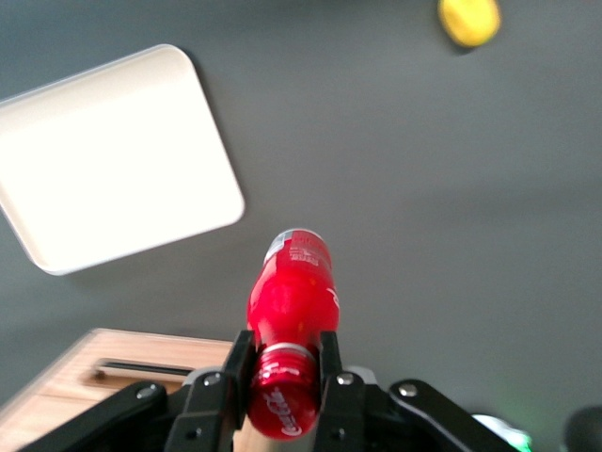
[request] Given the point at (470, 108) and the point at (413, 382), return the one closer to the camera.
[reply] the point at (413, 382)
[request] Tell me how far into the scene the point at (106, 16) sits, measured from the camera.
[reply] 0.476m
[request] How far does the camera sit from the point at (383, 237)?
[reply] 0.558m
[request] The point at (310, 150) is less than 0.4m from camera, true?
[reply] no
